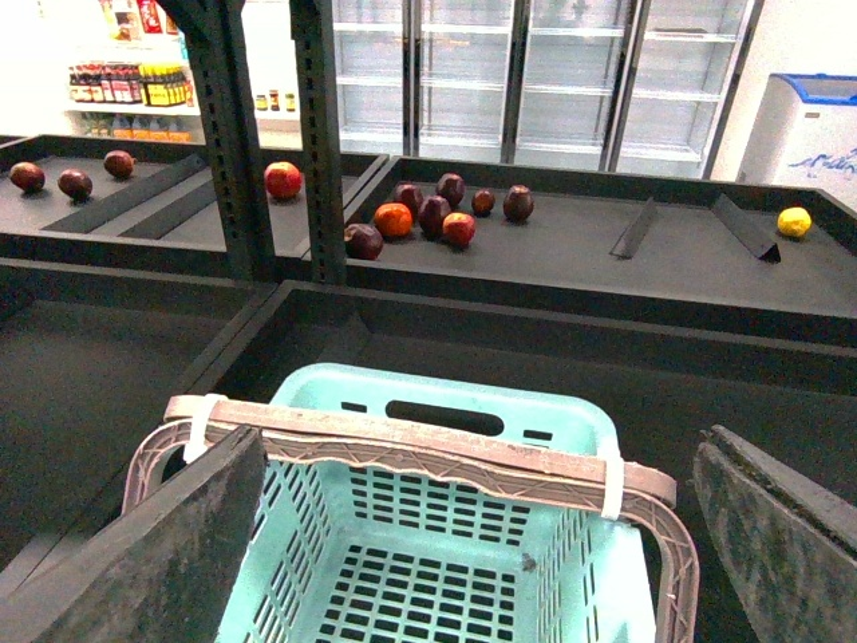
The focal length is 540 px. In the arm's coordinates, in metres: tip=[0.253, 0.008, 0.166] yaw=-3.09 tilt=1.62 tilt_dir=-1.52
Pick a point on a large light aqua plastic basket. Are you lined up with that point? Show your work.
Large light aqua plastic basket: at (564, 415)
Where the gripper would land if lowered vertically: below the image
Offset right in the image ≈ 0.115 m
Offset up in the image ≈ 0.295 m
Image right, in the arm's axes = (cos(yaw), sin(yaw)) = (cos(-3.09), sin(-3.09)) = (-0.999, -0.052)
Image up, in the arm's axes = (-sin(yaw), cos(yaw)) = (0.052, -0.999)
Move = offset right × image right + offset up × image up = 0.115 × (-0.999, -0.052) + 0.295 × (0.052, -0.999) = (-0.100, -0.301) m
Goal = tip + move = (0.253, 0.008) + (-0.100, -0.301) = (0.153, -0.293) m
Distance to move = √((-0.100)² + (-0.301)²) = 0.317 m
Lined up (within 0.02 m)? 0.317 ≥ 0.02, so no
